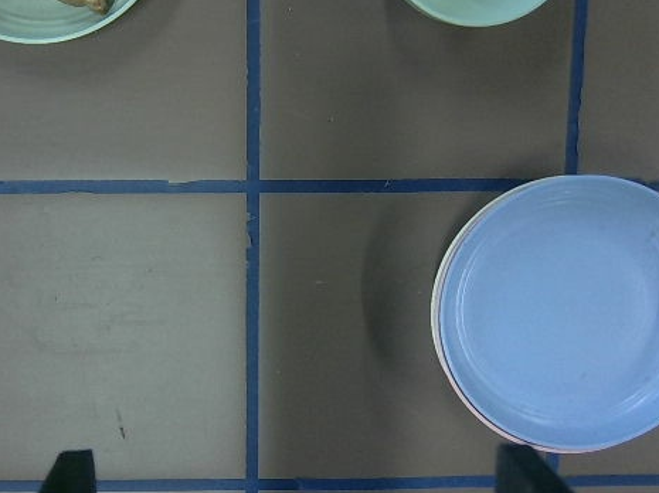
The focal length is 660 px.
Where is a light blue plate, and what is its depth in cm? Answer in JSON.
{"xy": [563, 295], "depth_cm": 50.3}
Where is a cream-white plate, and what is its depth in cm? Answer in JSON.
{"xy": [4, 17], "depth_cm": 47.2}
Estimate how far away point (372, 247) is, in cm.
50.7
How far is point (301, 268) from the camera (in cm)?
50.7
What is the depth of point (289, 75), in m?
0.490
